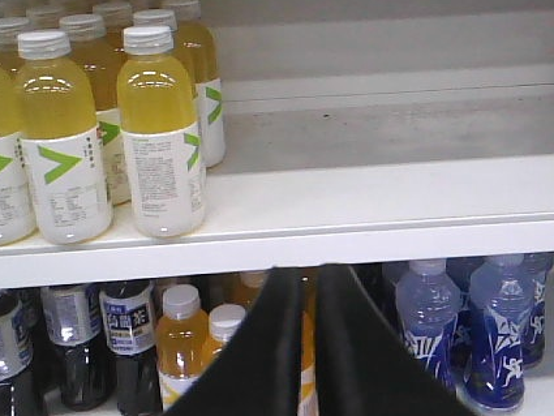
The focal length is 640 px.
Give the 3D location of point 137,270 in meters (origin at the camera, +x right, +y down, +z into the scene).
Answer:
(-0.125, 0.055, 0.593)

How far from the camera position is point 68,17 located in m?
0.595

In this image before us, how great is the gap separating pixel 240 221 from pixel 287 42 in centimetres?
32.2

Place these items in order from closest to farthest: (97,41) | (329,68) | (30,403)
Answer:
(97,41) < (30,403) < (329,68)

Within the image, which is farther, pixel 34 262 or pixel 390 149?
pixel 390 149

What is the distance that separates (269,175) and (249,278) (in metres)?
0.125

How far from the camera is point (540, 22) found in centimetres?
83.3

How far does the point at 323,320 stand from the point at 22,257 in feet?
1.772

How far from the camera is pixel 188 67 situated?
1.983 ft

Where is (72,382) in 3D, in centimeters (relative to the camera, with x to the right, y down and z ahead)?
(-24.5, 20.8, 81.1)

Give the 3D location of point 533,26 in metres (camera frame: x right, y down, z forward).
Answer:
(0.342, -0.242, 0.835)

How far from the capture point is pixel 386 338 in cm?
9.2

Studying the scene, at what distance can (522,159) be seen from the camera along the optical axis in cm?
70.3

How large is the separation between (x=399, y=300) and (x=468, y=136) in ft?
0.706

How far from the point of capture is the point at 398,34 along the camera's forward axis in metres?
0.835

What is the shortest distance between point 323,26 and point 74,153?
1.343 ft

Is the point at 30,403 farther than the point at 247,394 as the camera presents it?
Yes

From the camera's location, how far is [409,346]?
28.90 inches

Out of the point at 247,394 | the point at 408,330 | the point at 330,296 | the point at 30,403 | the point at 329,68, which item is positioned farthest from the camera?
the point at 329,68

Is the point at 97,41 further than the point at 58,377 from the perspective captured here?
No

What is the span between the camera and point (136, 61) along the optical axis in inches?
20.80

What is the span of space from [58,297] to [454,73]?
576mm

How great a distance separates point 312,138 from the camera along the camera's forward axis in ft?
2.587
